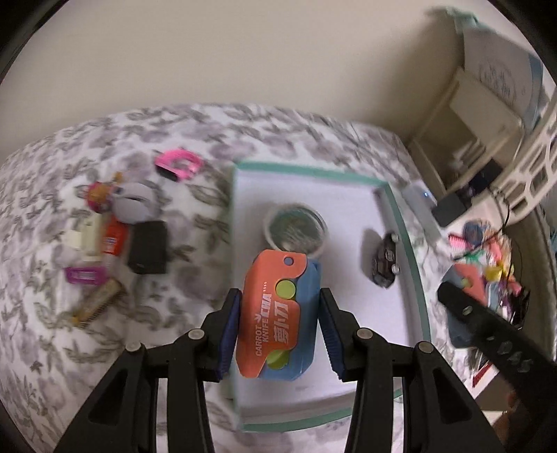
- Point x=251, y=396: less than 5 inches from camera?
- nope
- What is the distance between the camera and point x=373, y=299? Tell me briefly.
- Point x=373, y=299 appears at a camera distance of 9.2 inches.
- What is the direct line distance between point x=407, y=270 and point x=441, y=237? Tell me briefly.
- From point x=407, y=270 to point x=441, y=237 it is 4.6 inches.
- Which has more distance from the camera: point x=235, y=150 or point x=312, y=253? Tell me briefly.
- Of the two, point x=312, y=253 and point x=235, y=150, the farther is point x=235, y=150.
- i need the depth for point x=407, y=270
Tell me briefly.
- From where the picture was taken, point x=407, y=270 is about 9.9 inches away.
